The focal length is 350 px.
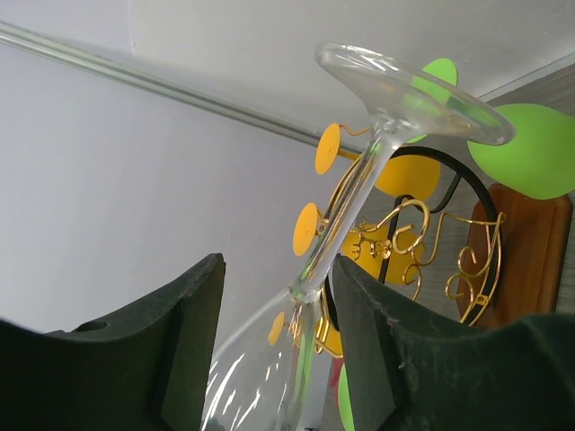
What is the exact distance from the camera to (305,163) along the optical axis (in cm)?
93.1

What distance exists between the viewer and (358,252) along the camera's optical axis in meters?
0.40

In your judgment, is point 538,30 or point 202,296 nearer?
point 202,296

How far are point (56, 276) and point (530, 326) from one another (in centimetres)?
85.6

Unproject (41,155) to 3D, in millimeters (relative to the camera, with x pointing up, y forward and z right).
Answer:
(134, 734, -506)

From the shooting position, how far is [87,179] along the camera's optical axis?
75.8 cm

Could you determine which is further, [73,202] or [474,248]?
[73,202]

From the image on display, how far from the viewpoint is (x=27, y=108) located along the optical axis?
73.2cm

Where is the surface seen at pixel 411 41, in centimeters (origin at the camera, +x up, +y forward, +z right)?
(26.7, 52.6, 19.4)

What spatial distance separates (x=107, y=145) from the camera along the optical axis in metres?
0.78

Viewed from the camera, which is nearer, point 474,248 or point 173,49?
point 474,248

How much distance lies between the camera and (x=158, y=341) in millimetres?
71

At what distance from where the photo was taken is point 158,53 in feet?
2.30

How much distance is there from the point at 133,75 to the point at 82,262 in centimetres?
42.4

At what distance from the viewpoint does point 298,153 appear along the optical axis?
926 mm

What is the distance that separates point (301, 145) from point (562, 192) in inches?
25.84

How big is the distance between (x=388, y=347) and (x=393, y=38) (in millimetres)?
565

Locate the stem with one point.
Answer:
[355, 206]
